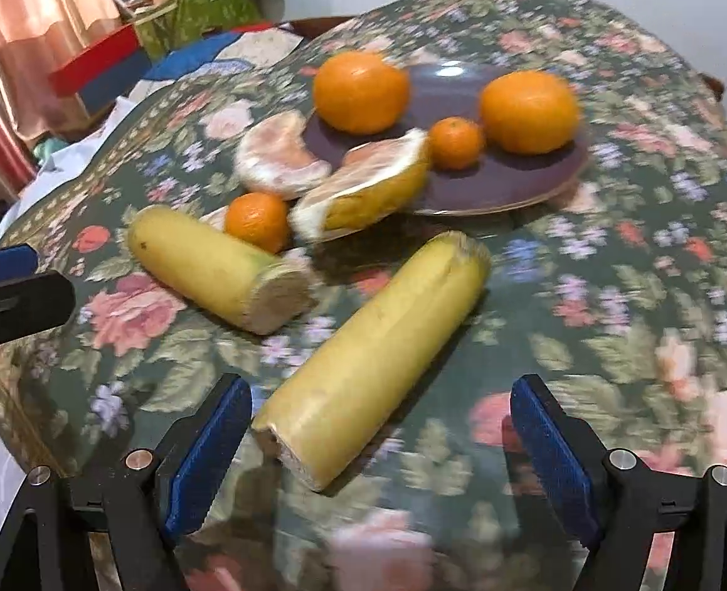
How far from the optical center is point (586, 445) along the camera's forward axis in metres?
0.074

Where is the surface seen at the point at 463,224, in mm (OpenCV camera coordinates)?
(51, -36, 192)

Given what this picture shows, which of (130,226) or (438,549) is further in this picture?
(130,226)

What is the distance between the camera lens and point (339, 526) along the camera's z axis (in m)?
0.113

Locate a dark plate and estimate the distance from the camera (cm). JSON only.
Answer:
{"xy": [517, 180], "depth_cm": 20.6}

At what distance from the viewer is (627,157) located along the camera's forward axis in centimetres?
21.4

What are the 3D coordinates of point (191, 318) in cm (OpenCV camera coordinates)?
(-8.2, 1.1, 17.4)

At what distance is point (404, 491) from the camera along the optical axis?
120 millimetres

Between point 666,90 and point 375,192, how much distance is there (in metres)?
0.415

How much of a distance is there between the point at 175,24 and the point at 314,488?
1664 millimetres

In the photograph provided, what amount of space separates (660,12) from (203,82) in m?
1.456

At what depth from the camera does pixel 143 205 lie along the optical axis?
0.231 metres

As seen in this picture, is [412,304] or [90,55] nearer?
[412,304]

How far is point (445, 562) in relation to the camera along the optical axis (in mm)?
103

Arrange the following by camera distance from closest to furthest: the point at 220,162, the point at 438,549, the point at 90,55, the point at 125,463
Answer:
the point at 125,463
the point at 438,549
the point at 220,162
the point at 90,55

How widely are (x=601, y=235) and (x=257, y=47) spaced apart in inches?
38.46

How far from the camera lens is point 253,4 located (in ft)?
4.275

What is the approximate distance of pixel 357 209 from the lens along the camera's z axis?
0.153 metres
